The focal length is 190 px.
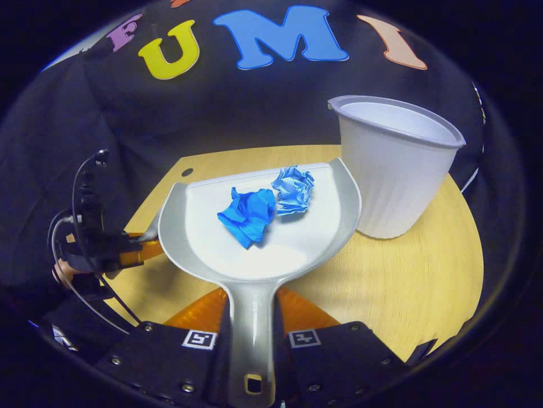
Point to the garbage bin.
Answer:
(393, 164)

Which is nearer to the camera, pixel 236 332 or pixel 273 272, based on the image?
pixel 236 332

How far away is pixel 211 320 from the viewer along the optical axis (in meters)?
0.080

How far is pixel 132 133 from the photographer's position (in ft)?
1.602

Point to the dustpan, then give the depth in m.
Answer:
[259, 263], 0.151 m

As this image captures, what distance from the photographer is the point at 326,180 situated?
0.604 ft

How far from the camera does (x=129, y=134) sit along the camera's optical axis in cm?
48.5

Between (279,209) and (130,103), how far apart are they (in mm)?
694

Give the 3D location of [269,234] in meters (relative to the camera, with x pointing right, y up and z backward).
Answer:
(-0.002, -0.032, -0.165)

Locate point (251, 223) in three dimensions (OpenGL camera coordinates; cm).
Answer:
(-1.8, -2.0, -16.2)

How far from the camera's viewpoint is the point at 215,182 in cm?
19.7

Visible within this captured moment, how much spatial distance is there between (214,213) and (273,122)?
40.8 cm

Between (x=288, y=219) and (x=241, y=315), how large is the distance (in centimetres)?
10.4

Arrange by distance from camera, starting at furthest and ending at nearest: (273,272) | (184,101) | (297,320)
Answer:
(184,101) → (273,272) → (297,320)

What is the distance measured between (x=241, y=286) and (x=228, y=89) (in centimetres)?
52.0

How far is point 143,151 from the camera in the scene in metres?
0.552

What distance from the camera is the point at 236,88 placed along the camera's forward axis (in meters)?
0.394

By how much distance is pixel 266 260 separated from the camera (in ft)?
0.498

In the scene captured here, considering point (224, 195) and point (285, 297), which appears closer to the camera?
point (285, 297)
